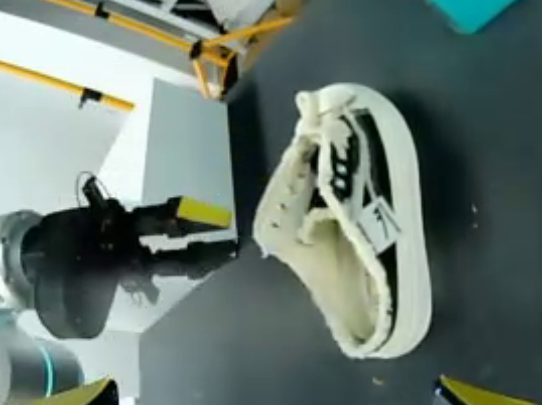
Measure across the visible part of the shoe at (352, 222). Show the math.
True size: about 14.1 cm
Endpoints: (254, 232), (422, 215)
Apparent size = sqrt((422 - 254)^2 + (232 - 215)^2) = 169 px
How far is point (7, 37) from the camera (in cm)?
164.6
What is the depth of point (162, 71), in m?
2.166
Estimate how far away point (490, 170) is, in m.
0.294
